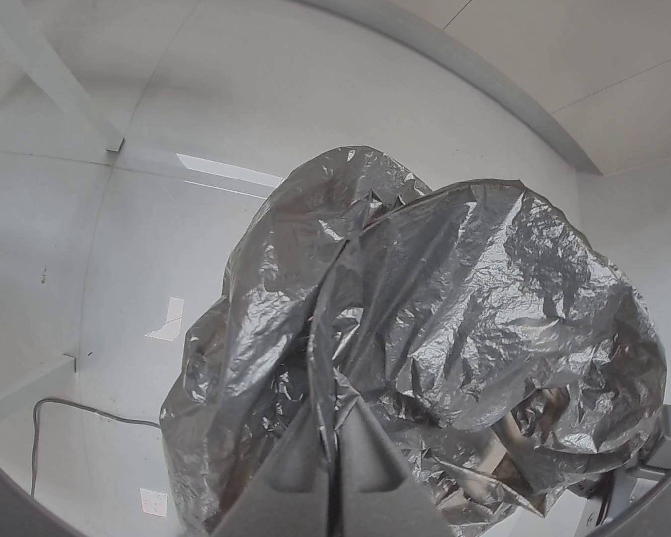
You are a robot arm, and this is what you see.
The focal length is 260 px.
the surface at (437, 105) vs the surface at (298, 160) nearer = surface at (298, 160)
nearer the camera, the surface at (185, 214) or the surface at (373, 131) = surface at (185, 214)
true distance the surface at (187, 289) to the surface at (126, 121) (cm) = 28
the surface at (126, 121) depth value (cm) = 29
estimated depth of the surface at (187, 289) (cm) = 33
